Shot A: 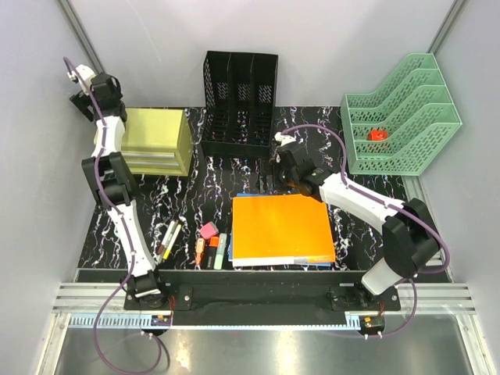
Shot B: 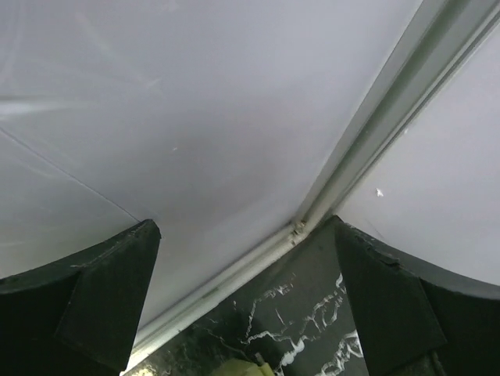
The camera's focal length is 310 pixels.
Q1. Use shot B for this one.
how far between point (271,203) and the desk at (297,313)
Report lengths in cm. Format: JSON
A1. {"estimate_cm": 13.4}

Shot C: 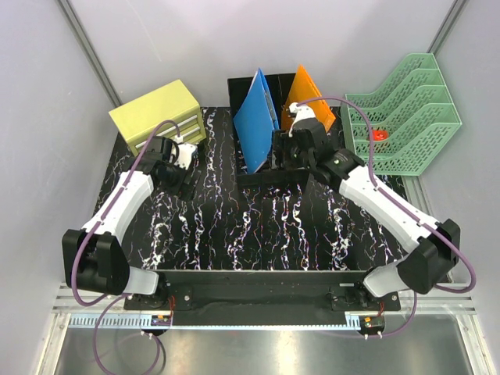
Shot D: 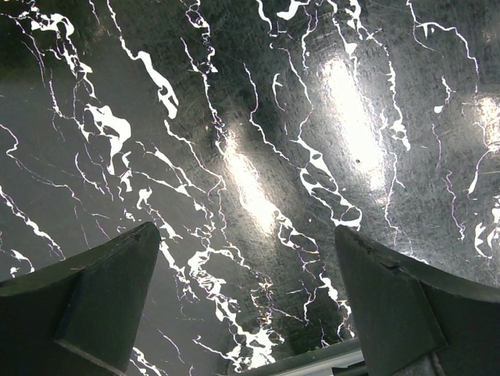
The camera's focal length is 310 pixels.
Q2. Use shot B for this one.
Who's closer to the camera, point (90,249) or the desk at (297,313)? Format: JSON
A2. {"estimate": "point (90,249)"}

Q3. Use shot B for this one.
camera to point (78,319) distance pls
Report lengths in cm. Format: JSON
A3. {"estimate_cm": 8.0}

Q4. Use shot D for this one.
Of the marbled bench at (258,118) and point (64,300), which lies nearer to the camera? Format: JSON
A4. {"estimate": "point (64,300)"}

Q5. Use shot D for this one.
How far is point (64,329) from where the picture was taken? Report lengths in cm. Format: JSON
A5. {"estimate_cm": 7.4}

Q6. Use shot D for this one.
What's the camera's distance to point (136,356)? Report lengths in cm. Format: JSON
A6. {"estimate_cm": 33.8}

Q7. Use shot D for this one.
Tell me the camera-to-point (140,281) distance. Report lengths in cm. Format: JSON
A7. {"estimate_cm": 12.5}

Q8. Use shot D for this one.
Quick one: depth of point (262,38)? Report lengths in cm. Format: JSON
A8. {"estimate_cm": 21.7}

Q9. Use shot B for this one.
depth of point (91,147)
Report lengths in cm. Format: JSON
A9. {"estimate_cm": 9.4}

